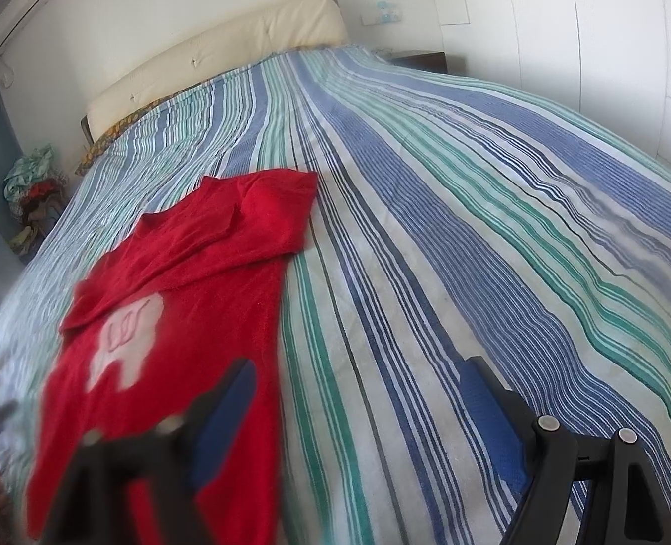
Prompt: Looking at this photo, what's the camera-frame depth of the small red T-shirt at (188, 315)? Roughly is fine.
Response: 9 inches

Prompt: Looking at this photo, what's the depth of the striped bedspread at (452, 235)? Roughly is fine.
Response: 8 inches

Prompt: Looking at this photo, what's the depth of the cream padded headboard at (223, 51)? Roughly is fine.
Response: 47 inches

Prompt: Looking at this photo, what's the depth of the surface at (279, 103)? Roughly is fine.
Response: 34 inches

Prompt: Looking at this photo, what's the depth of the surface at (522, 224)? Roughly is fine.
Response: 7 inches

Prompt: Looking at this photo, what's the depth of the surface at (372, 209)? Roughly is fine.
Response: 10 inches

